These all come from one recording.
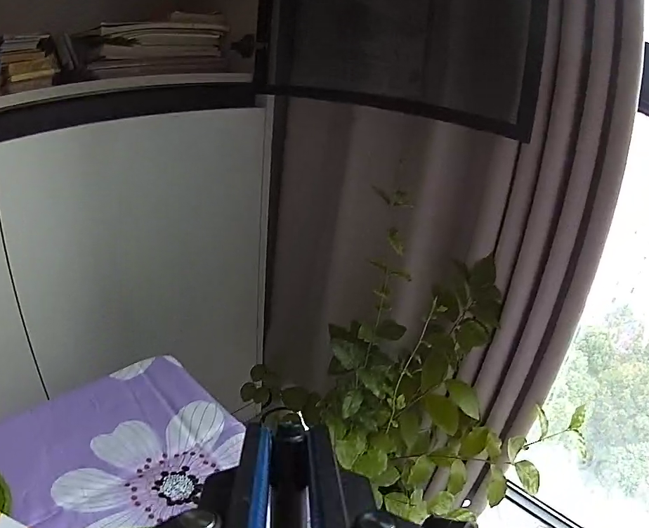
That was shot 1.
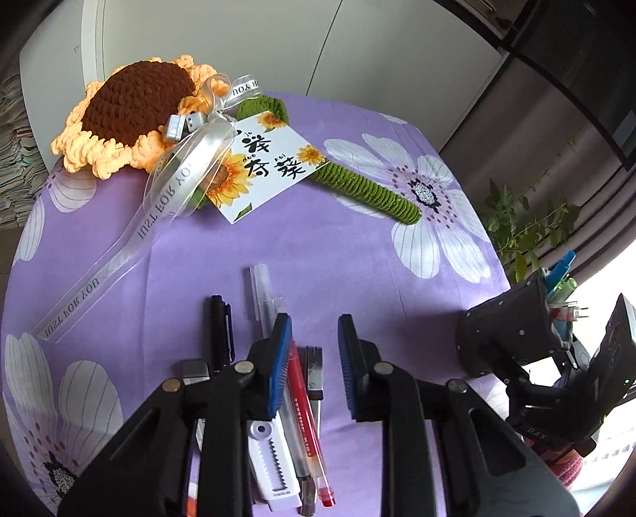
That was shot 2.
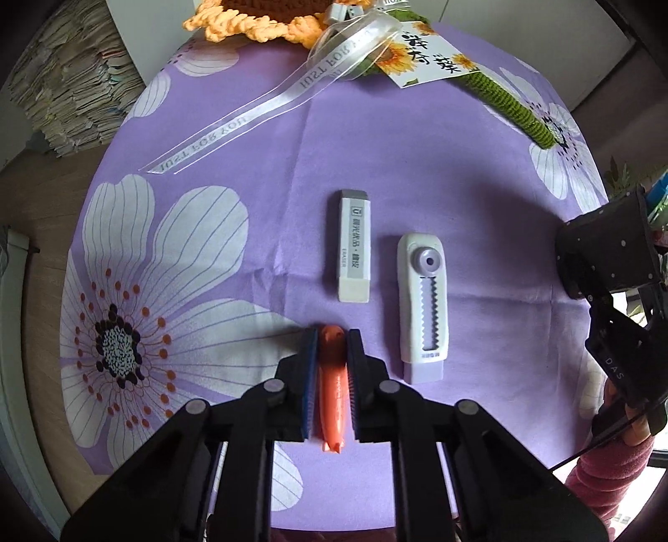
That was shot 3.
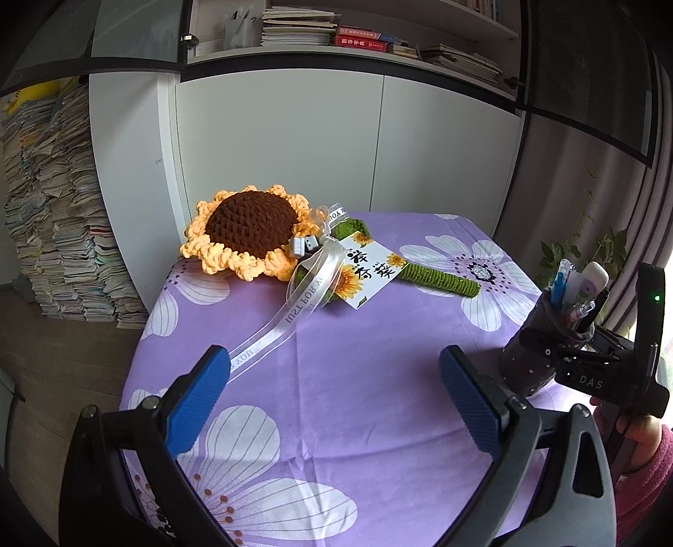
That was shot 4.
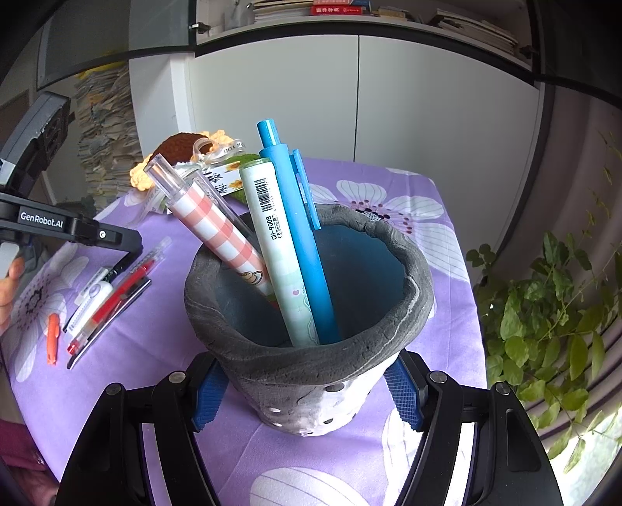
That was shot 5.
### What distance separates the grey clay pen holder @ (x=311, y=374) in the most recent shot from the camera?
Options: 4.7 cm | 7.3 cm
4.7 cm

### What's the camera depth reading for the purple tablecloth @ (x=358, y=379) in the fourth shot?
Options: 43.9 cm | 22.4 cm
22.4 cm

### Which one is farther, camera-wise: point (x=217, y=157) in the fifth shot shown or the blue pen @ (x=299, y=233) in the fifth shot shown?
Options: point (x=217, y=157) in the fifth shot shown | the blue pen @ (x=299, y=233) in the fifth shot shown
point (x=217, y=157) in the fifth shot shown

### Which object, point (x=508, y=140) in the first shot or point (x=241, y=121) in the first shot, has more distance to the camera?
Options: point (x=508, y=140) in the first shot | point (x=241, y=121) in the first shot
point (x=241, y=121) in the first shot

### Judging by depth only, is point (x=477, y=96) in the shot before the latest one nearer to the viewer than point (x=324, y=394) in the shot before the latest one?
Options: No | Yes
No

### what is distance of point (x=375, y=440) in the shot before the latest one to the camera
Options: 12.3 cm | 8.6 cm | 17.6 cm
17.6 cm

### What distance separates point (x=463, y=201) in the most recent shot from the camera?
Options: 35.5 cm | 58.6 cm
58.6 cm

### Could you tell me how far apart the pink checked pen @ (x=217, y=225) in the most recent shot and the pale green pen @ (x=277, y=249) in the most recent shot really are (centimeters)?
1.9 cm.

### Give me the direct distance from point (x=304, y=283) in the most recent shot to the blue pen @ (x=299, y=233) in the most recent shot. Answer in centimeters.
1.8 cm.

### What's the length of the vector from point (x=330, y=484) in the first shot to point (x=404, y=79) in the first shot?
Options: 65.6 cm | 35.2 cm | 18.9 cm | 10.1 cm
65.6 cm

